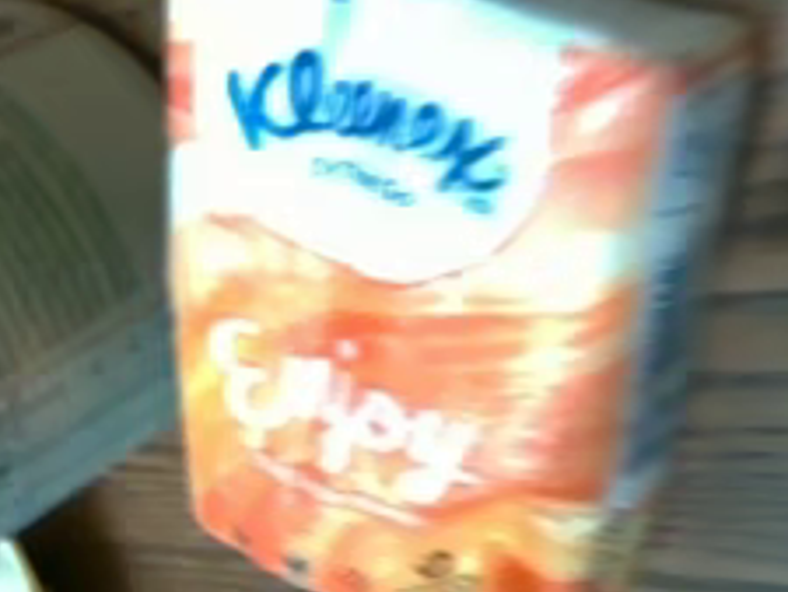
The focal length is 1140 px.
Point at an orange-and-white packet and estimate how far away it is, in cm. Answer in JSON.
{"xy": [457, 120], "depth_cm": 10.1}
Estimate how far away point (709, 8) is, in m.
0.113
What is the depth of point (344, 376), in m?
0.117
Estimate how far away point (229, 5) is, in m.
0.107
